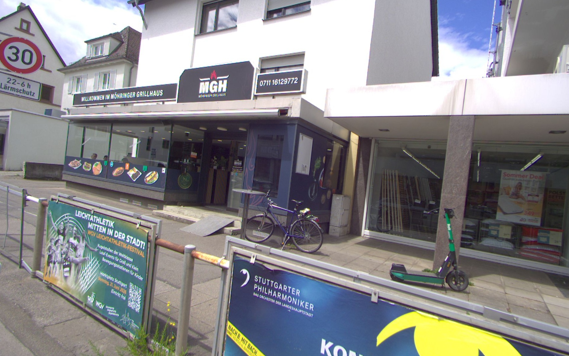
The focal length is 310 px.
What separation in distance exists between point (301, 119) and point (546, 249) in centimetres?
637

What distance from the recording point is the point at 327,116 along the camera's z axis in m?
7.00

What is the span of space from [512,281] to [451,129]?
10.3 ft

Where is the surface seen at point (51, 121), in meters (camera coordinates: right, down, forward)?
(-12.98, -3.02, 17.48)

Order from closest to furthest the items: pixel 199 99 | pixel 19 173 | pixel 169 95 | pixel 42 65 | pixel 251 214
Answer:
pixel 42 65, pixel 251 214, pixel 199 99, pixel 169 95, pixel 19 173

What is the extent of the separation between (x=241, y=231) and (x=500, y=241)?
6.38 m

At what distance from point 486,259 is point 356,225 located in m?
3.29

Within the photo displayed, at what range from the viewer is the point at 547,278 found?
6111mm

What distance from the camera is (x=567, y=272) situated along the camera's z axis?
6.48m

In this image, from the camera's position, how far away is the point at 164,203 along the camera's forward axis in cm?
921

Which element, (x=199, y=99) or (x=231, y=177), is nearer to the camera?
(x=199, y=99)

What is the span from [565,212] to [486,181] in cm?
821

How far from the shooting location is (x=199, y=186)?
9965 millimetres

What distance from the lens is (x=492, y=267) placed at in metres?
6.66

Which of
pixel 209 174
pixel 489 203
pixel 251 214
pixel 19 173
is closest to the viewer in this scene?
pixel 251 214

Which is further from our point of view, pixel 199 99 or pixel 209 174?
pixel 209 174

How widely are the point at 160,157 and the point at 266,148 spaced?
33.3 feet

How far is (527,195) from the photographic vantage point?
7.08 metres

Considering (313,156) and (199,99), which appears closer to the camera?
(313,156)

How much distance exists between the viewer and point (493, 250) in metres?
7.35

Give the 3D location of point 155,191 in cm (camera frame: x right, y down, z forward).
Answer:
(-386, 40, 930)

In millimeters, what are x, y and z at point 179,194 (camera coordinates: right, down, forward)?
(-3204, 475, 9433)

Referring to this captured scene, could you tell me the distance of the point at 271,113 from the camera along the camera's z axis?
670 centimetres
